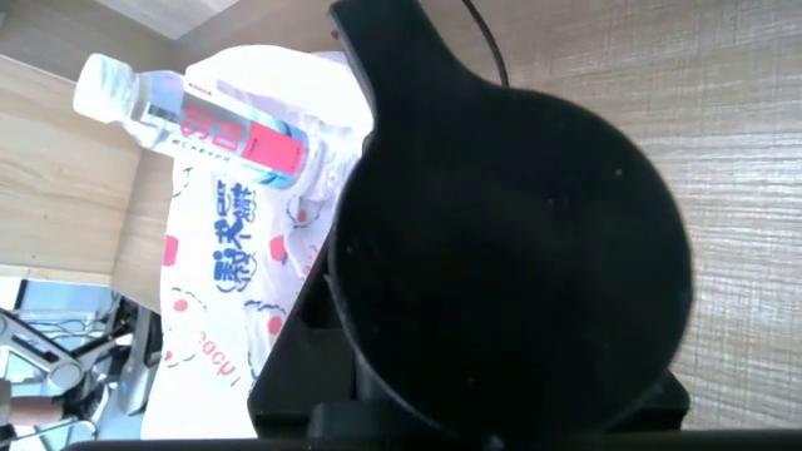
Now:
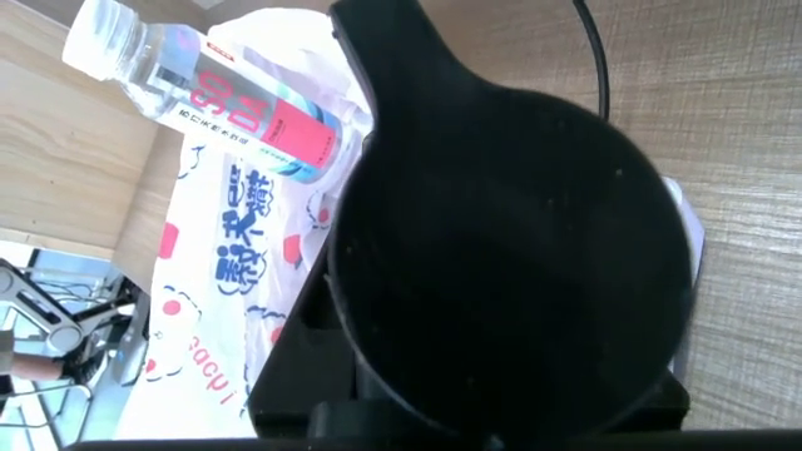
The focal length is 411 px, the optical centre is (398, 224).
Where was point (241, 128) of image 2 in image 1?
[223, 148]
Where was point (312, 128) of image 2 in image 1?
[282, 142]
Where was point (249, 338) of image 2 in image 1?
[249, 329]
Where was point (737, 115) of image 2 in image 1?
[601, 100]
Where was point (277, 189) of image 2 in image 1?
[259, 198]
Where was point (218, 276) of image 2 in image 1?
[216, 277]
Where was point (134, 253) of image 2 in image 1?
[131, 274]
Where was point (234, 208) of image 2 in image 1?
[224, 217]
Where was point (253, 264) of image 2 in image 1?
[245, 264]
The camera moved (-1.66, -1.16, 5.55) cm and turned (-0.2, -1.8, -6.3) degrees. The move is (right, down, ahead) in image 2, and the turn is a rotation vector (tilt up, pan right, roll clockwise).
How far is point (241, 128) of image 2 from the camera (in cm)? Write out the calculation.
Same point in image 1: (223, 148)
Lens distortion: small
Corrected for the turn = (223, 148) rotated by (0.2, 1.8, 6.3) degrees = (247, 130)
Parallax in x = 247 − 241 = 6 px, too small to triangulate
Estimated depth ≈ 24.3 cm
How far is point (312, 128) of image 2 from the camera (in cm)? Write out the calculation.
Same point in image 1: (282, 142)
Lens distortion: small
Corrected for the turn = (282, 142) rotated by (0.2, 1.8, 6.3) degrees = (305, 130)
Parallax in x = 305 − 312 = -7 px, too small to triangulate
Estimated depth ≈ 27.3 cm
